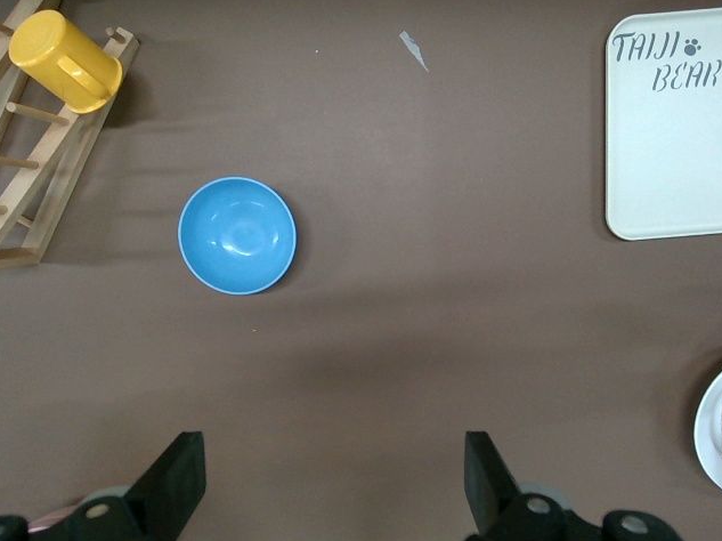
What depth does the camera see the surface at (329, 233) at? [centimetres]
55.5 centimetres or so.

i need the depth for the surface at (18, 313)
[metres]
0.568 metres.

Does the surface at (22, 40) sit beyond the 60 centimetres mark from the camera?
No

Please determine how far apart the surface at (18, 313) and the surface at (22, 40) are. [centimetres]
I'd say 33.2 centimetres.

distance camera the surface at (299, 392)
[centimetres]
Somewhere near 58.3 centimetres.

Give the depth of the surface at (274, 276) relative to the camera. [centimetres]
It's 52.7 centimetres away.

